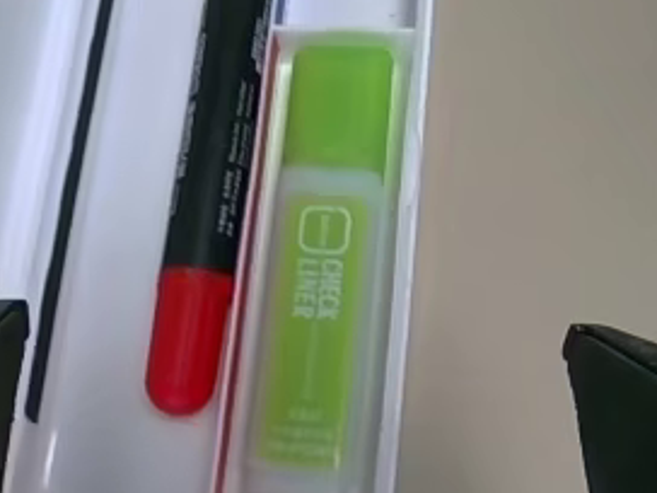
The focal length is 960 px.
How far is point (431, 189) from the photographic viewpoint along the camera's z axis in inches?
9.56

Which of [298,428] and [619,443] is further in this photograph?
[298,428]

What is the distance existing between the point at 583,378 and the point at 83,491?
137mm

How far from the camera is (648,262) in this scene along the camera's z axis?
0.763 feet

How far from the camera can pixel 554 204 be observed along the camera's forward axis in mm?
239

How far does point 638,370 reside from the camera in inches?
4.20

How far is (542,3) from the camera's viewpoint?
0.849 feet

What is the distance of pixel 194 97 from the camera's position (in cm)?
24.0

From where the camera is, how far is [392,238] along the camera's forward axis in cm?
23.1

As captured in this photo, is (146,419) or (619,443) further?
(146,419)

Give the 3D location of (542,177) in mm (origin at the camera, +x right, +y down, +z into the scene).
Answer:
(52, -17, 242)

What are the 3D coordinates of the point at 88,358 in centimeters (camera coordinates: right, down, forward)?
(-5.9, 2.7, 22.7)

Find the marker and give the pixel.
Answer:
(201, 238)

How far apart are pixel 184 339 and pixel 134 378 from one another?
0.019 metres

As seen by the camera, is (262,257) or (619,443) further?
(262,257)

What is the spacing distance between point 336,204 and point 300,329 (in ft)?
0.104

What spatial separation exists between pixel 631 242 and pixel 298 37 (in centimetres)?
9.7

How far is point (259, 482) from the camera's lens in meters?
0.215

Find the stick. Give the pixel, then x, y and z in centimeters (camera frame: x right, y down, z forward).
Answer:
[324, 281], at (-0.1, 0.8, 22.0)
